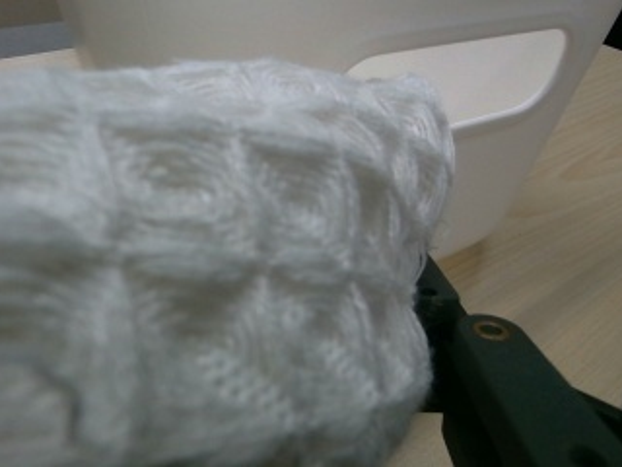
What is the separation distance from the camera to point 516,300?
0.643 ft

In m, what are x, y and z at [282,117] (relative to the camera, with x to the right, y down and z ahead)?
(-0.004, -0.017, 0.062)

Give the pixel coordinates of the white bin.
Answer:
[500,125]

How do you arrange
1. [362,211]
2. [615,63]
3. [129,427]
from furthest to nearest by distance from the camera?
1. [615,63]
2. [362,211]
3. [129,427]

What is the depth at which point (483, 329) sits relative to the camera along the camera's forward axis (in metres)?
0.080

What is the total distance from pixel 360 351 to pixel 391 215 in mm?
23

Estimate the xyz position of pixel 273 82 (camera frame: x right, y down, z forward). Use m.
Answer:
(-0.006, -0.025, 0.069)

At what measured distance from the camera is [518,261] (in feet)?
0.704

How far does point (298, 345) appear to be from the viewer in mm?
56

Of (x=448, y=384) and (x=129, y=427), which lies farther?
(x=448, y=384)

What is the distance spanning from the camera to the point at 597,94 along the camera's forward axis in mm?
366

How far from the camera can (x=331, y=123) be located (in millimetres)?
65

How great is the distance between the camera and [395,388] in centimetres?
6.5

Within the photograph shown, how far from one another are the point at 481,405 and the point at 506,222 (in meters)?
0.193

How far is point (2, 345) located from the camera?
1.67 inches

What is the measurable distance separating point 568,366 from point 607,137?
0.220m

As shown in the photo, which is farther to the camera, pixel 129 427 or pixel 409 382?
pixel 409 382

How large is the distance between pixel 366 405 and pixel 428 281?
0.043 meters
